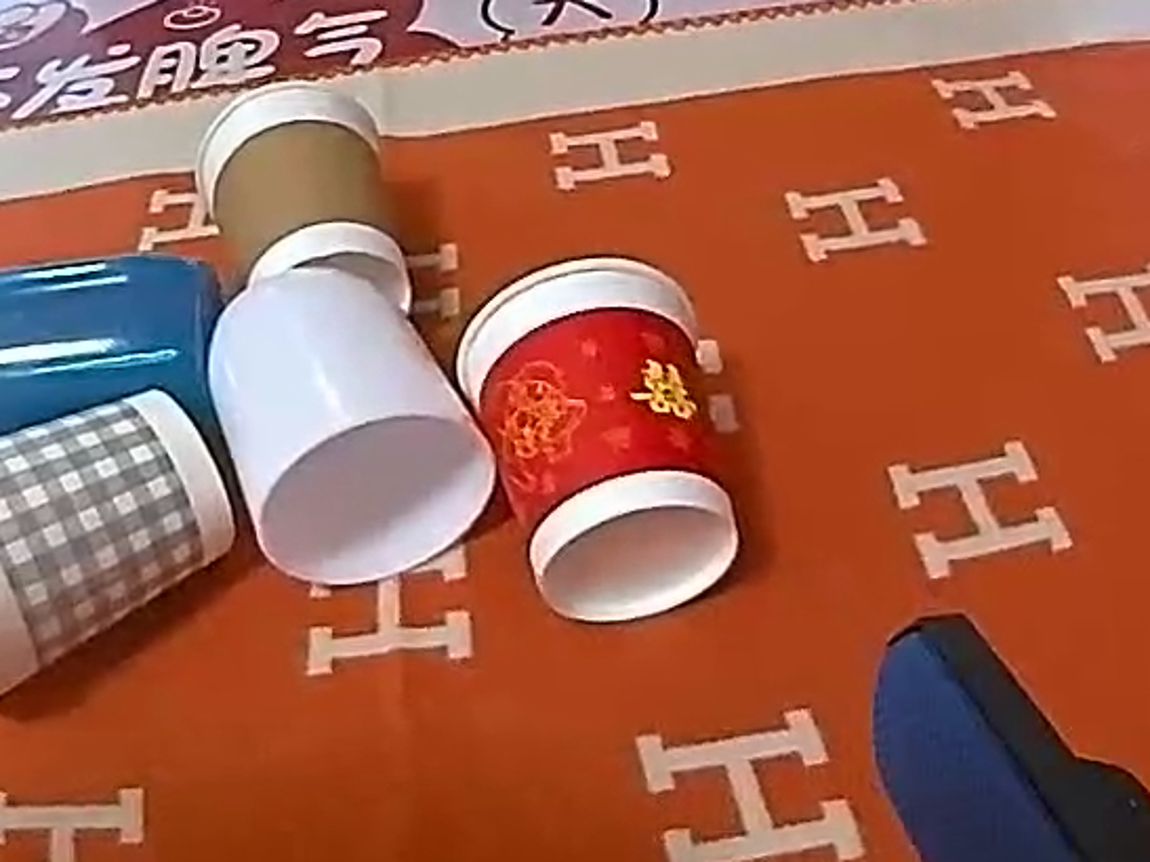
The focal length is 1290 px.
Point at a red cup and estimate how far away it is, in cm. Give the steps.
Pixel: (602, 438)
Edges: (550, 265), (658, 615)
Size in the image = sqrt((658 - 550)^2 + (615 - 265)^2) = 366 px
Actual size: about 10.0 cm
Depth = focal length * actual size / size in the image = 1290 * 10.0 / 366 = 35.2 cm
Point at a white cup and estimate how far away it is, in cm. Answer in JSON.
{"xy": [350, 434], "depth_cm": 33.7}
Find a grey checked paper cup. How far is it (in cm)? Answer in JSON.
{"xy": [72, 539], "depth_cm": 33.0}
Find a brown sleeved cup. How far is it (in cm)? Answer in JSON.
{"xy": [297, 175], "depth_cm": 44.1}
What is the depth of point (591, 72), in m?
0.590
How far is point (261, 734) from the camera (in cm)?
32.9
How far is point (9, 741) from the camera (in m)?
0.338
